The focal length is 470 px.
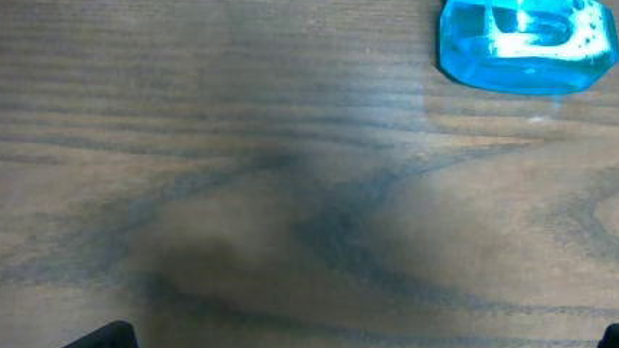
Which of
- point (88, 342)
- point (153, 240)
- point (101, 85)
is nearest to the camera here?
point (88, 342)

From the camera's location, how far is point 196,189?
0.188 m

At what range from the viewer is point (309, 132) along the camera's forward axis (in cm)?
19.8

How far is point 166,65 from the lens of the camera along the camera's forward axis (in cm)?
20.5

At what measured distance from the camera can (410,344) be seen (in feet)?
0.561

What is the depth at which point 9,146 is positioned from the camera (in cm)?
19.0

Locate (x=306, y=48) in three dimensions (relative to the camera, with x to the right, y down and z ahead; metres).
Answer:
(-0.001, -0.056, 0.211)

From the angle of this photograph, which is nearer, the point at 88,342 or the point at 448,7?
the point at 88,342

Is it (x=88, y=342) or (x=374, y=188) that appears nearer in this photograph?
(x=88, y=342)

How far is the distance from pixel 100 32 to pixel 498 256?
0.191m

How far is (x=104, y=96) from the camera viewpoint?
19.9cm

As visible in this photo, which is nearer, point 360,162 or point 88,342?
point 88,342

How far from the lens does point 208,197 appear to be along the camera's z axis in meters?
0.187

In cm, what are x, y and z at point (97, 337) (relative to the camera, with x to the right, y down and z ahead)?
(-3.8, 3.0, 8.8)

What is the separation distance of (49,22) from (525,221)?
21.7cm

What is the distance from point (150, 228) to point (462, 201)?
0.123 m

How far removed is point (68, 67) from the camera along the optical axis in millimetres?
203

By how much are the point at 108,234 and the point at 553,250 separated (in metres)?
0.175

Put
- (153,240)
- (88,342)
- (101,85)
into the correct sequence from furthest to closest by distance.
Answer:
1. (101,85)
2. (153,240)
3. (88,342)

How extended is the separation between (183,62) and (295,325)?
0.118m

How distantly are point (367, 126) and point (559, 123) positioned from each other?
90 millimetres

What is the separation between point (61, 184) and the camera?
0.186 metres

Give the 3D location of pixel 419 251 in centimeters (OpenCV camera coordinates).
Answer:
(4.4, 3.1, 18.3)
